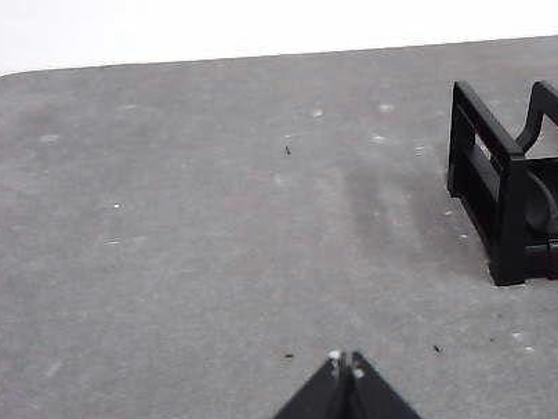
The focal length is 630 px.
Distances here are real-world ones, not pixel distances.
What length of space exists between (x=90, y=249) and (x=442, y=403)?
24.5 centimetres

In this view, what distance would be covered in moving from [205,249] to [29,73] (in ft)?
1.572

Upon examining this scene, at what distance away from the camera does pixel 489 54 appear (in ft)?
2.294

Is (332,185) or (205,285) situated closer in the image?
(205,285)

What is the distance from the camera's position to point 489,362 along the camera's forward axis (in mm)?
286

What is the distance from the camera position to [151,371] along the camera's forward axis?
0.306 metres

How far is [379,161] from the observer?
487 millimetres

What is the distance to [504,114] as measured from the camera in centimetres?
54.9

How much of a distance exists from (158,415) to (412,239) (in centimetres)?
18.6

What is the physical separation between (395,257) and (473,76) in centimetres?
34.1

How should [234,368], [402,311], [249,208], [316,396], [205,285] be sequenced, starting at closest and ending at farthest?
[316,396] < [234,368] < [402,311] < [205,285] < [249,208]

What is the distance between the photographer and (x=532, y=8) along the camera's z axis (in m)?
0.741

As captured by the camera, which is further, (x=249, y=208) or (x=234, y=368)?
(x=249, y=208)

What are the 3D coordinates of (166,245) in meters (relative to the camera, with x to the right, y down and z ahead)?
(-0.070, 0.023, 0.405)

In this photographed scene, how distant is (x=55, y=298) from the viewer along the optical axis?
367 mm

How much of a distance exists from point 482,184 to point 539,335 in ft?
0.353

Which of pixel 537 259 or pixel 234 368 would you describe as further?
pixel 537 259

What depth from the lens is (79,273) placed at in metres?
0.387

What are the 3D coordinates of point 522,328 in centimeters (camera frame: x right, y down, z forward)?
(12.3, 6.0, 30.4)

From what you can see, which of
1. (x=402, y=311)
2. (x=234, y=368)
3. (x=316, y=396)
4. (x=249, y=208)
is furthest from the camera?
(x=249, y=208)

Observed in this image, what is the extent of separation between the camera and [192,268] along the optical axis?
0.380m

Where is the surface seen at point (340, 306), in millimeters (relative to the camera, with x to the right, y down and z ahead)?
(33, 52, 335)

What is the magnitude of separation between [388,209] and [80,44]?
0.494 metres
